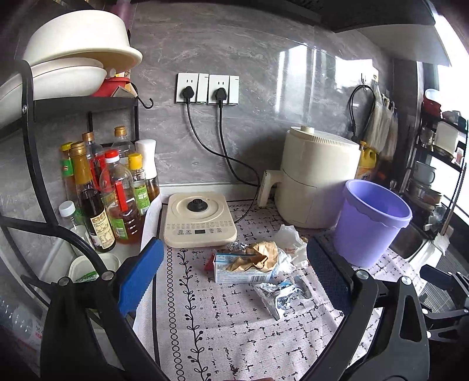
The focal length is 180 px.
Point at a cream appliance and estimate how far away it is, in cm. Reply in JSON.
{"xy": [318, 160], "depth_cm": 38.7}
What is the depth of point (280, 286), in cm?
28.5
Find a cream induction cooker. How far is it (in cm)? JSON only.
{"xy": [199, 220], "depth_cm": 44.4}
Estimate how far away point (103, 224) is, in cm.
30.9
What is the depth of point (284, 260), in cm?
32.8
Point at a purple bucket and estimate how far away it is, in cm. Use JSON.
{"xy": [373, 214], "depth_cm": 26.7}
